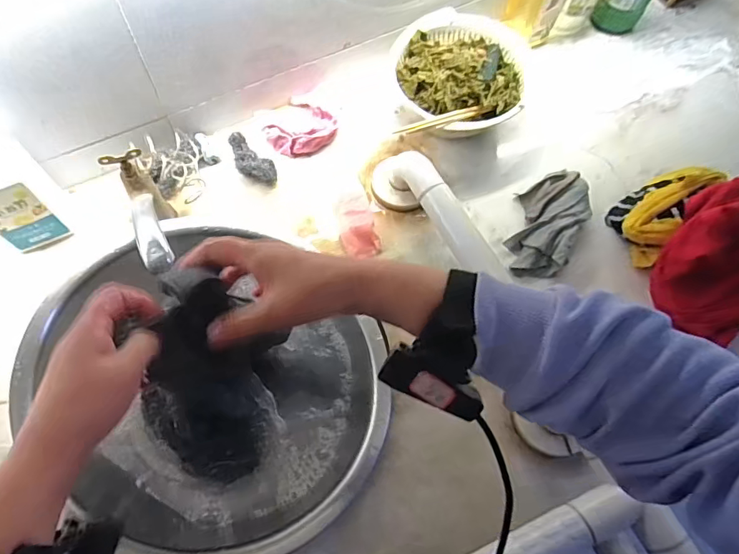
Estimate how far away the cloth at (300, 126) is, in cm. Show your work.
Edge pixels: (261, 129), (338, 129)
Physical span ≈ 10.2 cm
Span in the image = 338 - 261 = 77 px
Focal length ≈ 480 px
Depth = focal length × physical span / span in the image = 480 × 10.2 / 77 = 63.6 cm
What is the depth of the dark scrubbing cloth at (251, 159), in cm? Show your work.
Edge pixels: (228, 140), (276, 182)
Physical span ≈ 8.2 cm
Span in the image = √((276 - 228)² + (182 - 140)²) = 64 px
Depth = focal length × physical span / span in the image = 480 × 8.2 / 64 = 61.5 cm
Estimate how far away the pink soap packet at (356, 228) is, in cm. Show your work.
Edge pixels: (347, 193), (366, 257)
Physical span ≈ 8.2 cm
Span in the image = √((366 - 347)² + (257 - 193)²) = 67 px
Depth = focal length × physical span / span in the image = 480 × 8.2 / 67 = 58.7 cm
